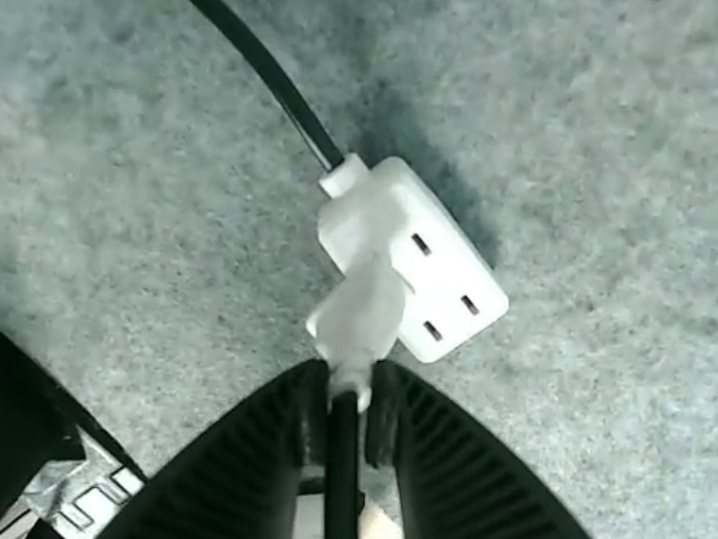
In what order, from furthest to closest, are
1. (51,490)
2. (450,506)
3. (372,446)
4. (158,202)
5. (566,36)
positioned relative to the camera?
(51,490)
(158,202)
(566,36)
(372,446)
(450,506)

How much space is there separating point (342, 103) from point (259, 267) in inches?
2.01

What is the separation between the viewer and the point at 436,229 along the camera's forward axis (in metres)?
0.16

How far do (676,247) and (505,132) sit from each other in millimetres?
58

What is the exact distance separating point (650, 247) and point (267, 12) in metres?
0.12

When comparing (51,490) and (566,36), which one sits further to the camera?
(51,490)

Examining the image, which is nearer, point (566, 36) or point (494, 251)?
point (566, 36)

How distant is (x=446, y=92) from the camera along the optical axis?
6.47 inches

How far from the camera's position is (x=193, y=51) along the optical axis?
0.16m

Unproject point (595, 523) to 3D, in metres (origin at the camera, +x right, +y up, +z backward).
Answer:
(0.078, -0.084, -0.214)

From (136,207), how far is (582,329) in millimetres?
129

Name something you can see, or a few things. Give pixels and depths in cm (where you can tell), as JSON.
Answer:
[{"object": "white two-prong plug", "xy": [361, 312]}, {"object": "white outlet socket", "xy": [411, 268], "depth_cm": 16.2}]

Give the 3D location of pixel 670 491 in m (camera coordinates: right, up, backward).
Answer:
(0.101, -0.072, -0.207)

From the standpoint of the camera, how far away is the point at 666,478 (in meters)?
0.20

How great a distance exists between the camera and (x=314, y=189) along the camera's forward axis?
17.6 cm

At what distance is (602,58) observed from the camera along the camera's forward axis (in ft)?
0.52

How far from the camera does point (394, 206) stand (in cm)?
15.6

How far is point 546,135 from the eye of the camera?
167mm
